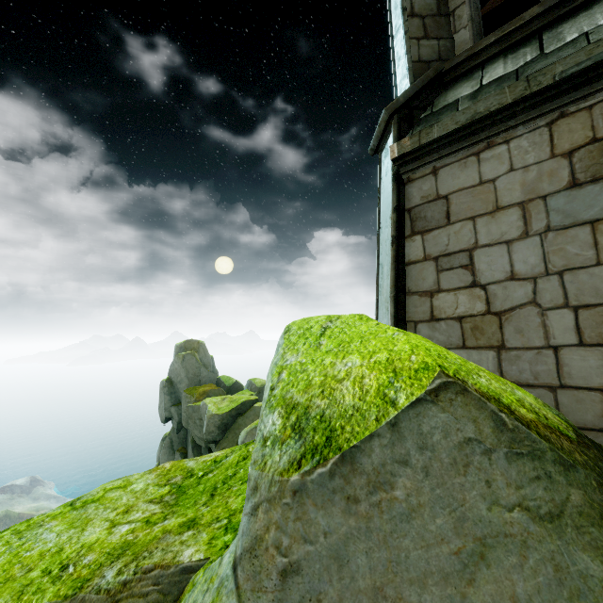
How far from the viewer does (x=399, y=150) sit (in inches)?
149

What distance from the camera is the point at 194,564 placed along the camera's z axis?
1.37 metres

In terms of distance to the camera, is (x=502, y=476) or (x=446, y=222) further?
(x=446, y=222)

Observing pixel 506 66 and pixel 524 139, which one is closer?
pixel 524 139

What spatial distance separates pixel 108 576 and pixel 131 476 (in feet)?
3.49

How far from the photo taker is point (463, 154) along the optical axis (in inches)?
136

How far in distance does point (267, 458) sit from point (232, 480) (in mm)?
1025

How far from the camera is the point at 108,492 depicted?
6.93ft

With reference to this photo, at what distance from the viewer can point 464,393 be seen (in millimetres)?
1133

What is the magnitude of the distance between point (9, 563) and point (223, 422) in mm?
16675

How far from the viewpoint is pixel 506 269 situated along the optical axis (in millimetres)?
3059

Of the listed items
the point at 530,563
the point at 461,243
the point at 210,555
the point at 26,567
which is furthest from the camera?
the point at 461,243

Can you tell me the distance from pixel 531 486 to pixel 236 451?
201 cm

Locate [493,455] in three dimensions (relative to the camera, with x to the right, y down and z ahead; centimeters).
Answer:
(68, 55, 107)

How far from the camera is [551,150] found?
2889 millimetres

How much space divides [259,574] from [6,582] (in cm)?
140

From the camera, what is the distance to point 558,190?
2824 millimetres

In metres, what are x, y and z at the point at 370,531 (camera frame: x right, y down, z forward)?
(0.23, 0.77, 1.01)

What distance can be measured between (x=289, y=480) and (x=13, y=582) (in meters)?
1.52

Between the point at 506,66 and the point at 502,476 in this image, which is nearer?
the point at 502,476

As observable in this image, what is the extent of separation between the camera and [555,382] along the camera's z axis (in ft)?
8.91

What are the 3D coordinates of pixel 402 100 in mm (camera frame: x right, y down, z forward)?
(1331, -2644, 3963)

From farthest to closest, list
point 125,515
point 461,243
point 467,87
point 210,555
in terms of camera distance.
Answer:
point 467,87 → point 461,243 → point 125,515 → point 210,555
